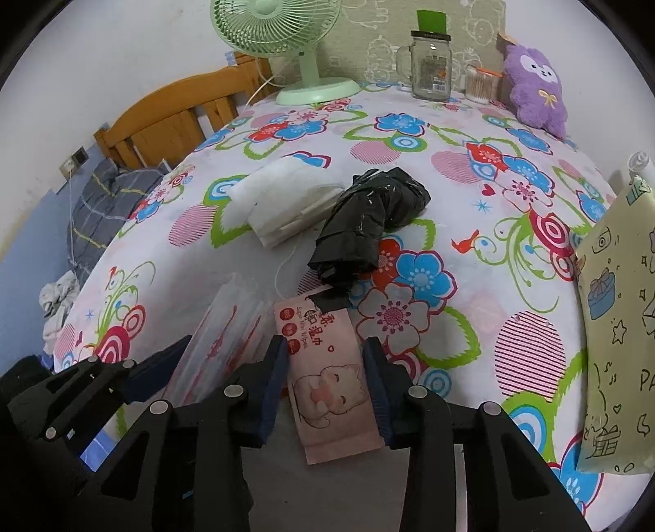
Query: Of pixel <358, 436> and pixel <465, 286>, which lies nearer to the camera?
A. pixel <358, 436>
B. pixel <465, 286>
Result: A.
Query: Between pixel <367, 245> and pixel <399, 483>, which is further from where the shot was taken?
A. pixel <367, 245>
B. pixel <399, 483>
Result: A.
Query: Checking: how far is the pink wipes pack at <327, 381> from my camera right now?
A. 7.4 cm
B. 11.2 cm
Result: B.
